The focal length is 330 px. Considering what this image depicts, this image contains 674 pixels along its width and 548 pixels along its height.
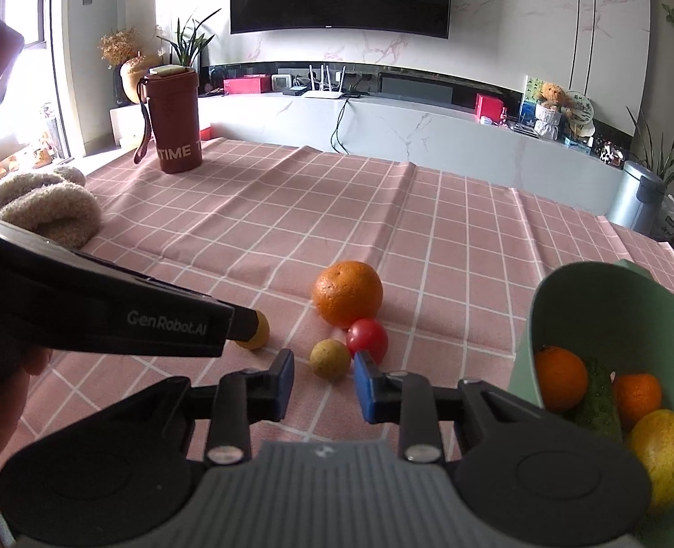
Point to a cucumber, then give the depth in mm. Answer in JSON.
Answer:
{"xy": [598, 400], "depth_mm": 130}

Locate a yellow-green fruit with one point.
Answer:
(663,451)

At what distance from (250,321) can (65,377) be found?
0.501 feet

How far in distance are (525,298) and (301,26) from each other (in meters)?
1.79

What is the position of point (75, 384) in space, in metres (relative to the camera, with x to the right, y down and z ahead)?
(-0.177, 0.075, 0.169)

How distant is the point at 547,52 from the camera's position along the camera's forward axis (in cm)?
118.9

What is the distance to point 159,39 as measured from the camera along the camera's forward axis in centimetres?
164.8

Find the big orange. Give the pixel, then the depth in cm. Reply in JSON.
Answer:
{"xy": [347, 294], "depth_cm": 20.9}

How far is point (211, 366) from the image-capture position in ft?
0.65

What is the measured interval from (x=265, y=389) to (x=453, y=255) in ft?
0.84

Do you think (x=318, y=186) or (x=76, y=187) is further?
(x=318, y=186)

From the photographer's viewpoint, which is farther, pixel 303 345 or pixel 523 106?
pixel 523 106

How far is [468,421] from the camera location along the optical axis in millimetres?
74

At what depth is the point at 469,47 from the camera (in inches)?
52.46

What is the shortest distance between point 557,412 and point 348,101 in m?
1.63

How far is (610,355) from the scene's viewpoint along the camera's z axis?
0.597ft

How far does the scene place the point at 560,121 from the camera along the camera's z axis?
132.4 centimetres

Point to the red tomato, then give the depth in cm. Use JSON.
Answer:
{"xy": [367, 340], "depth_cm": 19.5}

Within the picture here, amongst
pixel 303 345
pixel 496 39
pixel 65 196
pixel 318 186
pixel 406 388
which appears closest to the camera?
pixel 406 388

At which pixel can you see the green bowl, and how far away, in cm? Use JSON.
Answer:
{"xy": [569, 298], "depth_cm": 16.9}

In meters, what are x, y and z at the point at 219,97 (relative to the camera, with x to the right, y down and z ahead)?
(-0.662, -1.013, 1.652)

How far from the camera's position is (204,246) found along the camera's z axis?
29.7 centimetres
